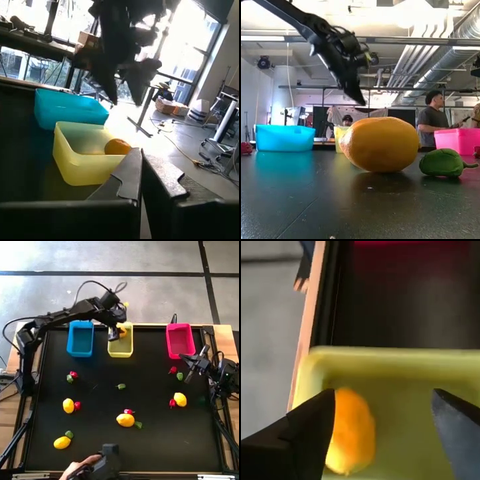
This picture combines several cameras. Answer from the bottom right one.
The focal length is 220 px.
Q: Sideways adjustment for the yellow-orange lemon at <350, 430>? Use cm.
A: left: 2.4 cm
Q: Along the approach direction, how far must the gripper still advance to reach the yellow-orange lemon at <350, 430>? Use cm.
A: 6.0 cm
